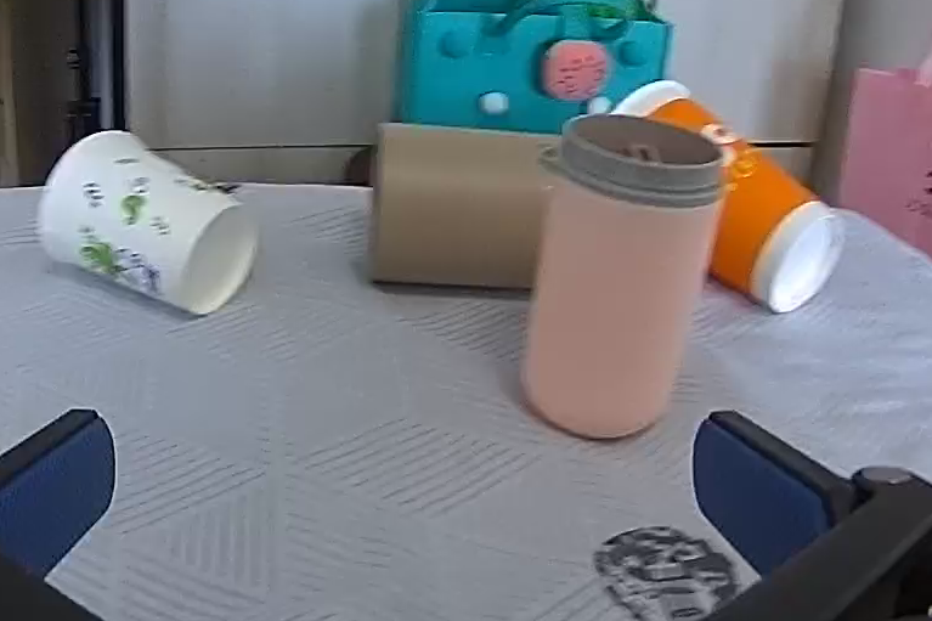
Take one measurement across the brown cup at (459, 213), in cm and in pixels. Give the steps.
True span ≈ 7.6 cm
Edges: (453, 289), (467, 129)
Span in pixels = √((467 − 453)² + (289 − 129)²) = 161 px
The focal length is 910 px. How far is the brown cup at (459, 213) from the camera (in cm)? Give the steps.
Depth = focal length × true span ÷ span in pixels = 910 × 7.6 ÷ 161 = 43.0 cm
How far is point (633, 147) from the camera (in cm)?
31.9
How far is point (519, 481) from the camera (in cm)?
30.9
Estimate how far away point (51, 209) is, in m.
0.390
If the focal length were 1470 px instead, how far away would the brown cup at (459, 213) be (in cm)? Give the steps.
Depth = focal length × true span ÷ span in pixels = 1470 × 7.6 ÷ 161 = 69.4 cm
